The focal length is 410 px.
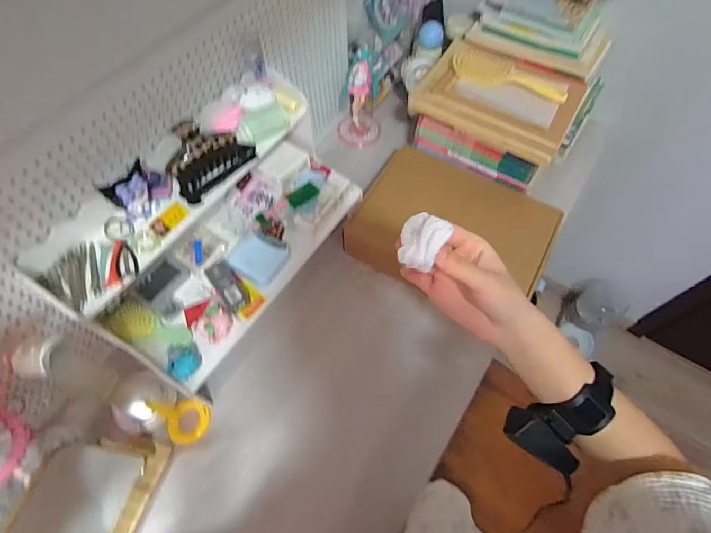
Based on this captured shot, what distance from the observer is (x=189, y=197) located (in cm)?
61.1

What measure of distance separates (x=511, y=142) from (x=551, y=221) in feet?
0.55

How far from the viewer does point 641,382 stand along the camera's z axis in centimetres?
138.2

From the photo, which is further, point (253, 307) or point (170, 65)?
point (253, 307)

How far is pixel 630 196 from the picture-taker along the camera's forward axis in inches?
56.23

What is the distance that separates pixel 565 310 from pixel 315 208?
1176 mm

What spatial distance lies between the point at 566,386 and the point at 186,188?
553mm

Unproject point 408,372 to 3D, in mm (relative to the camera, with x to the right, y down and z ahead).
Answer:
(103, 204, 792)

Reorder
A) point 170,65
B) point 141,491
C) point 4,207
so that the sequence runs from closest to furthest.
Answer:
point 4,207
point 170,65
point 141,491

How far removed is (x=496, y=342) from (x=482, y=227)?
485 millimetres

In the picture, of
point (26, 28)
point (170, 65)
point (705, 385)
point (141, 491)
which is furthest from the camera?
point (705, 385)

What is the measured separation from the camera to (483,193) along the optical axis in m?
0.80

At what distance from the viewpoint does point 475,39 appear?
87.2cm

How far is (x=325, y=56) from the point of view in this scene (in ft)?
2.78

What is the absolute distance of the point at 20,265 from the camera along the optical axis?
0.53 metres

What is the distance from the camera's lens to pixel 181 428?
70.5 cm

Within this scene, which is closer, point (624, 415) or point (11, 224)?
point (624, 415)

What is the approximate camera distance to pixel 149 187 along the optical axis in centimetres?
59.2

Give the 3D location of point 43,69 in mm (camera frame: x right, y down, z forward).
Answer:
(-334, -211, 449)

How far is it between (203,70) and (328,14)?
314 mm

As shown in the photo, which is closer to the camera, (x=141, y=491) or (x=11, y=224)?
(x=11, y=224)

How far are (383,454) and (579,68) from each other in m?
0.81

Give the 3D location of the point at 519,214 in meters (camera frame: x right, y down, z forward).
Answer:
(0.314, -0.099, 0.780)
